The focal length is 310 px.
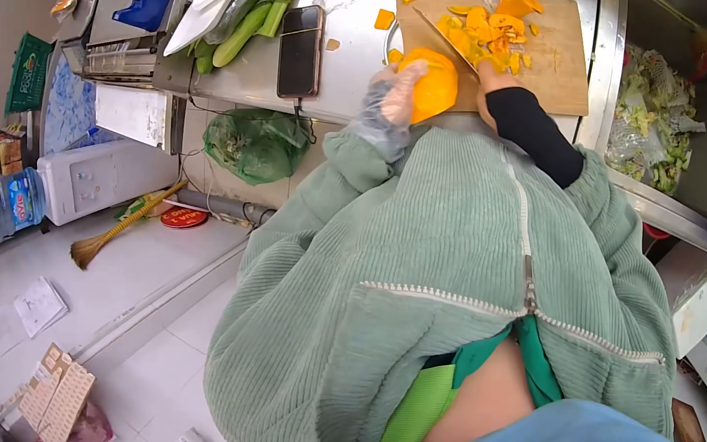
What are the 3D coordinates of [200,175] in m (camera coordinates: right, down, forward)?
(-0.968, -0.269, 1.733)

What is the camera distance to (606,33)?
303 mm

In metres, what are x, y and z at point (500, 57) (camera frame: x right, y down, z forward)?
(0.206, -0.234, 0.353)

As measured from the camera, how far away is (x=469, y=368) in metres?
0.149

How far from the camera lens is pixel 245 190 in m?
1.743

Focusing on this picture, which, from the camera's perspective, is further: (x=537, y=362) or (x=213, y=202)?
(x=213, y=202)

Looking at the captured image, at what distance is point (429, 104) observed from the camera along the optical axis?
1.173 ft

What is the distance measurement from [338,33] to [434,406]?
20.37 inches

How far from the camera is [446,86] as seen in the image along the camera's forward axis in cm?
35.6

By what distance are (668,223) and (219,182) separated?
1.944 metres

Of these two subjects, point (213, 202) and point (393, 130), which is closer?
point (393, 130)

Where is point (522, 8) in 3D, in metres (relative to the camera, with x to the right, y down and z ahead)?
(0.231, -0.298, 0.302)

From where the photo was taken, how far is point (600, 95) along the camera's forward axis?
1.121ft

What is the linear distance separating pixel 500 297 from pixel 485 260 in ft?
0.100

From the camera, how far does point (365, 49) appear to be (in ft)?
1.432

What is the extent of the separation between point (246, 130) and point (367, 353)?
1.367m

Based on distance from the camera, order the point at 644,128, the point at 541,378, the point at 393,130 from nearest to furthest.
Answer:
1. the point at 541,378
2. the point at 393,130
3. the point at 644,128

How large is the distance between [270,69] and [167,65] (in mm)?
232

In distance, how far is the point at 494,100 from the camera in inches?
12.83

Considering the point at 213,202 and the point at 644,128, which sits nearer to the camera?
the point at 644,128

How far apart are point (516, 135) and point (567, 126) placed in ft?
0.492

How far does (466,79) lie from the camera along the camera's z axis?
0.389 meters

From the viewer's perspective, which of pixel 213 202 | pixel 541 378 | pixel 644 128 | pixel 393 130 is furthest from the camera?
pixel 213 202
